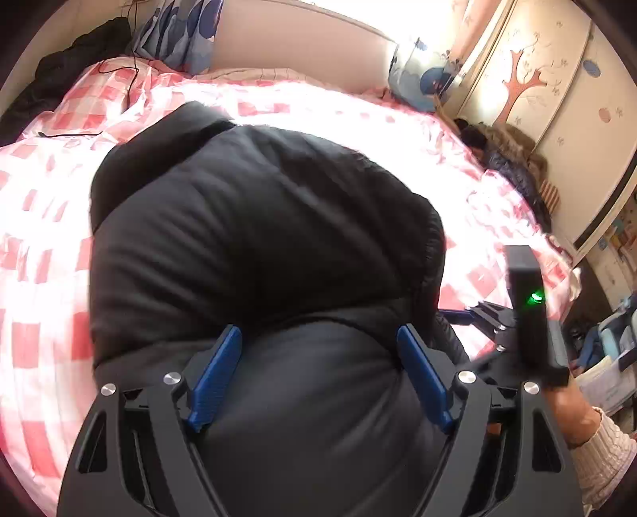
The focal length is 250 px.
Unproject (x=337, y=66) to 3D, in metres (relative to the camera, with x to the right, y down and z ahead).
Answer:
(0.093, -0.969, 0.910)

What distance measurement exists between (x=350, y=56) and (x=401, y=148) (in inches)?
27.92

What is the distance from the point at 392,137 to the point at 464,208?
0.35 metres

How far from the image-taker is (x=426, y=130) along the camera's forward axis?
2.734ft

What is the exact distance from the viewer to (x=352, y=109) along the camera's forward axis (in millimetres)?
727

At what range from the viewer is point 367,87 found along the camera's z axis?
3.450 ft

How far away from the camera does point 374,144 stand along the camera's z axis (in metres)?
0.62

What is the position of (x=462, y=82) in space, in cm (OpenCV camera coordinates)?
(90.5, -114.5, 101.8)

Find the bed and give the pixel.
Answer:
[47,247]

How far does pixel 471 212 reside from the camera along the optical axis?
1.726ft

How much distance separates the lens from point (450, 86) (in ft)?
3.34

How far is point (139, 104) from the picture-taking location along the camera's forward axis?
0.41 meters

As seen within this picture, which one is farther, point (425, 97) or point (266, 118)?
point (425, 97)

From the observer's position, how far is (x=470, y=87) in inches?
40.55

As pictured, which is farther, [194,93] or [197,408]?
[194,93]

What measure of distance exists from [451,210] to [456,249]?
0.14m

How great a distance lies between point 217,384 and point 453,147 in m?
1.09

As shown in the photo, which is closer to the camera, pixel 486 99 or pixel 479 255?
pixel 479 255
